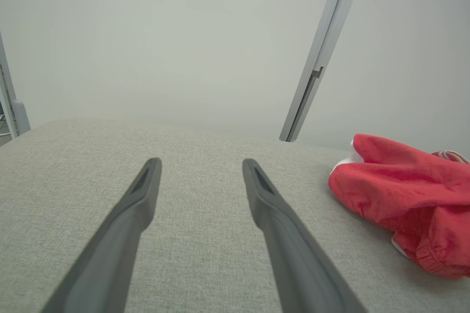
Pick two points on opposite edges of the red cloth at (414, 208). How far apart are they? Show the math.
Physical size: about 11.0 cm
Opposite edges: (402, 249), (431, 154)
Size in pixels = sqrt((431 - 402)^2 + (249 - 154)^2) = 99 px
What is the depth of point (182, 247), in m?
0.209
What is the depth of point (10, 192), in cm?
24.1
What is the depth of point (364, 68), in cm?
64.5
